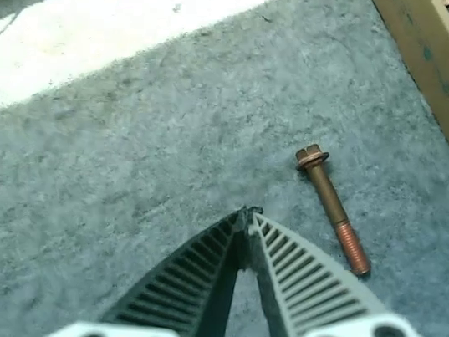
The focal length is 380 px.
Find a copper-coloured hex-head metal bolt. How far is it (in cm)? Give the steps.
Position in the image: (311, 158)
Opposite edges: (306, 148), (368, 272)
Size in pixels = √((368 − 306)² + (272 − 148)²) = 139 px
Real size ≈ 7.4 cm
Depth = focal length × real size ÷ size in pixels = 380 × 7.4 ÷ 139 = 20.2 cm
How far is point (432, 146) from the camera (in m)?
0.221
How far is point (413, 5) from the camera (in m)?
0.208
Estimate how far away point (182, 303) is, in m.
0.088
